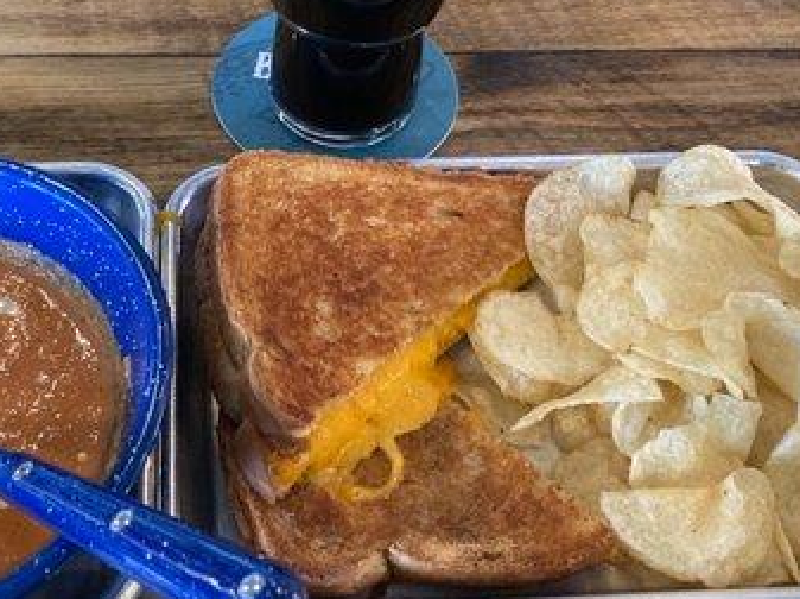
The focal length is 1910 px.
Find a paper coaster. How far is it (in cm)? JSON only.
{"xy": [267, 127], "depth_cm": 78.9}
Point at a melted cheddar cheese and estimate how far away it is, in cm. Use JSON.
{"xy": [383, 410], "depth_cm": 66.7}
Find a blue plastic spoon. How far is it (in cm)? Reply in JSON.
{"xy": [155, 550], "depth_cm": 51.0}
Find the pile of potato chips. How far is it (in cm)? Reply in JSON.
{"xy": [706, 374], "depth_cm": 64.3}
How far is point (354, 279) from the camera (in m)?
0.686
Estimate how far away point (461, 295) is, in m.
0.684
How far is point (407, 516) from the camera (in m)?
0.644
